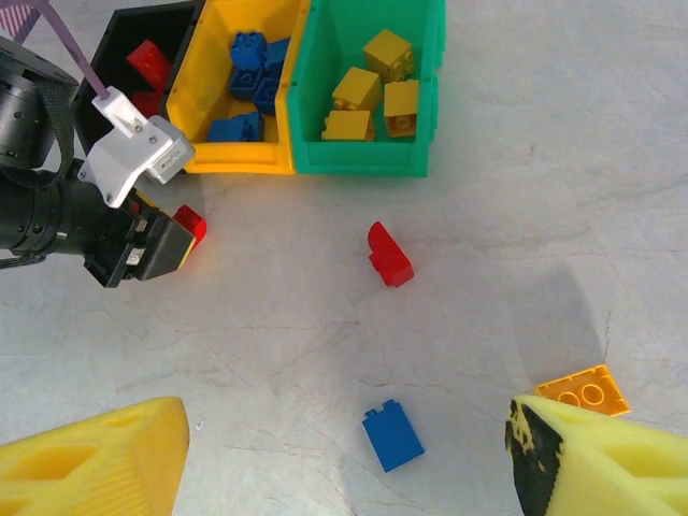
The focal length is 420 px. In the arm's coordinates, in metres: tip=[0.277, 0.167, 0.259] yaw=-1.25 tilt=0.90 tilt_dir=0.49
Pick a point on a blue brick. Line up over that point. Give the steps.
Blue brick: at (392, 438)
Spot straight below the gripper: (416, 437)
Offset right in the picture ≈ -0.017 m
Offset up in the picture ≈ -0.001 m
Picture right, in the arm's axes = (cos(yaw), sin(yaw)) = (cos(-1.25), sin(-1.25)) = (0.315, -0.949)
Picture up, in the arm's axes = (-sin(yaw), cos(yaw)) = (0.949, 0.315)
Move = offset right * picture right + offset up * picture up = -0.017 * (0.315, -0.949) + (-0.001) * (0.949, 0.315) = (-0.006, 0.016) m
New position = tip + move = (0.277, 0.167) + (-0.006, 0.016) = (0.271, 0.183) m
Distance to move = sqrt((-0.006)^2 + 0.016^2) = 0.017 m
Already lined up (within 0.02 m)? 0.017 < 0.02, so yes
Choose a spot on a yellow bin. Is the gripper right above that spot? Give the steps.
Yellow bin: at (199, 99)
Spot straight below the gripper: (416, 437)
Offset right in the picture ≈ -0.187 m
Offset up in the picture ≈ 0.316 m
Picture right, in the arm's axes = (cos(yaw), sin(yaw)) = (cos(-1.25), sin(-1.25)) = (0.315, -0.949)
Picture up, in the arm's axes = (-sin(yaw), cos(yaw)) = (0.949, 0.315)
Move = offset right * picture right + offset up * picture up = -0.187 * (0.315, -0.949) + 0.316 * (0.949, 0.315) = (0.241, 0.277) m
New position = tip + move = (0.277, 0.167) + (0.241, 0.277) = (0.518, 0.444) m
Distance to move = sqrt(0.241^2 + 0.277^2) = 0.367 m
Lined up (within 0.02 m)? 0.367 >= 0.02, so no
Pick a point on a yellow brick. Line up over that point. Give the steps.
Yellow brick: at (359, 90)
Spot straight below the gripper: (416, 437)
Offset right in the picture ≈ -0.025 m
Offset up in the picture ≈ 0.302 m
Picture right, in the arm's axes = (cos(yaw), sin(yaw)) = (cos(-1.25), sin(-1.25)) = (0.315, -0.949)
Picture up, in the arm's axes = (-sin(yaw), cos(yaw)) = (0.949, 0.315)
Move = offset right * picture right + offset up * picture up = -0.025 * (0.315, -0.949) + 0.302 * (0.949, 0.315) = (0.279, 0.119) m
New position = tip + move = (0.277, 0.167) + (0.279, 0.119) = (0.556, 0.286) m
Distance to move = sqrt(0.279^2 + 0.119^2) = 0.303 m
Already lined up (within 0.02 m)? 0.303 >= 0.02, so no
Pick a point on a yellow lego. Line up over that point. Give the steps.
Yellow lego: at (388, 53)
Spot straight below the gripper: (416, 437)
Offset right in the picture ≈ 0.004 m
Offset up in the picture ≈ 0.343 m
Picture right, in the arm's axes = (cos(yaw), sin(yaw)) = (cos(-1.25), sin(-1.25)) = (0.315, -0.949)
Picture up, in the arm's axes = (-sin(yaw), cos(yaw)) = (0.949, 0.315)
Move = offset right * picture right + offset up * picture up = 0.004 * (0.315, -0.949) + 0.343 * (0.949, 0.315) = (0.327, 0.104) m
New position = tip + move = (0.277, 0.167) + (0.327, 0.104) = (0.604, 0.271) m
Distance to move = sqrt(0.327^2 + 0.104^2) = 0.343 m
Already lined up (within 0.02 m)? 0.343 >= 0.02, so no
